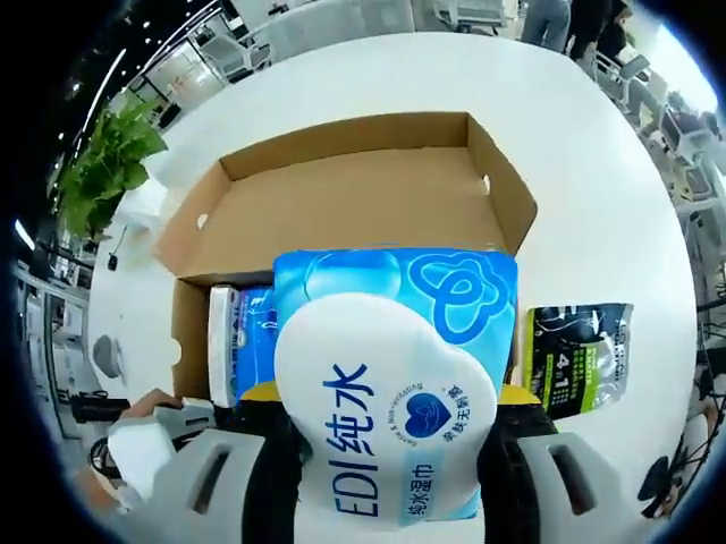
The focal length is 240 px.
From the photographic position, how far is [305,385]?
71 millimetres

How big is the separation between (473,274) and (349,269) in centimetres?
3.9

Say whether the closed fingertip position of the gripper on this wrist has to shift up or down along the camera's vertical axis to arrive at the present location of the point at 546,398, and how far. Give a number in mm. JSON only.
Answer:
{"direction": "down", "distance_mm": 61}

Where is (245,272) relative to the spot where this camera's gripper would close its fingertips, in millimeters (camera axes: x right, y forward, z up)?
(-113, 36, 58)

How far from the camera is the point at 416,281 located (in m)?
0.072

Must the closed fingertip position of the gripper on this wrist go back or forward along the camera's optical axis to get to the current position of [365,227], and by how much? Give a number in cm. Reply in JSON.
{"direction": "forward", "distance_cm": 3.7}

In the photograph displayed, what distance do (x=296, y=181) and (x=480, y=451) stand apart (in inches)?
9.92

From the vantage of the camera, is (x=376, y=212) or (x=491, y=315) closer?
(x=491, y=315)

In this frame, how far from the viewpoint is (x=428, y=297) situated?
0.071m

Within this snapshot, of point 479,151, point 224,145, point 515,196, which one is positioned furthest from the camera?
point 224,145

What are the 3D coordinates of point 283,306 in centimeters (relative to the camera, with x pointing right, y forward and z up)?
(-3.2, 7.6, -1.0)

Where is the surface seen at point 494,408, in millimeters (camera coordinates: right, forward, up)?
(40, 66, -45)

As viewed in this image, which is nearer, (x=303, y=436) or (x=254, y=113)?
(x=303, y=436)

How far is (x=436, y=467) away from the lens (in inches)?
2.60

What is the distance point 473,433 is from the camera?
65 mm

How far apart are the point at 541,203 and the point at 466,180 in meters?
0.127

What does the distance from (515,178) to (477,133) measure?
8.6 cm

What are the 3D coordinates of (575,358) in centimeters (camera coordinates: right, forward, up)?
(19.6, 16.7, -8.2)

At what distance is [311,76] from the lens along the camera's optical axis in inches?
15.18

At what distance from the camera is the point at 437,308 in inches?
2.77

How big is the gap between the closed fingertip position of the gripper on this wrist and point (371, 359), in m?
0.068

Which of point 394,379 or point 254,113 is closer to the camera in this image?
point 394,379

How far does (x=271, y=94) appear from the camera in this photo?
39.8 centimetres

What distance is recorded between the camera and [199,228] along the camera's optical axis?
0.708 ft

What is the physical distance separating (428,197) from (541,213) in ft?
0.514

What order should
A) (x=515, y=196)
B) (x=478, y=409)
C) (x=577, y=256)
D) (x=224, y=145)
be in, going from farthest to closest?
(x=224, y=145) → (x=577, y=256) → (x=515, y=196) → (x=478, y=409)

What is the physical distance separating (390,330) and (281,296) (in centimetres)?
3.8
